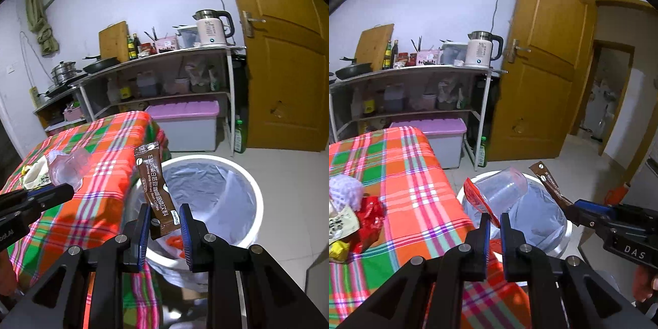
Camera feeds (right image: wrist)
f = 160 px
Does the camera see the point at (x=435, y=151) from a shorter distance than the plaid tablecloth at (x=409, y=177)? No
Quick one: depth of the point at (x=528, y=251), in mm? Approximately 74 millimeters.
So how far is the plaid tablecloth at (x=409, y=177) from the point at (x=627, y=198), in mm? Straight line: 753 millimeters.
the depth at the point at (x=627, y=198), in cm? Looks like 46.0 centimeters.
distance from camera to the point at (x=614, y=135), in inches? Approximately 71.2 inches.
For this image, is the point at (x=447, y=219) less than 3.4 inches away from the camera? No
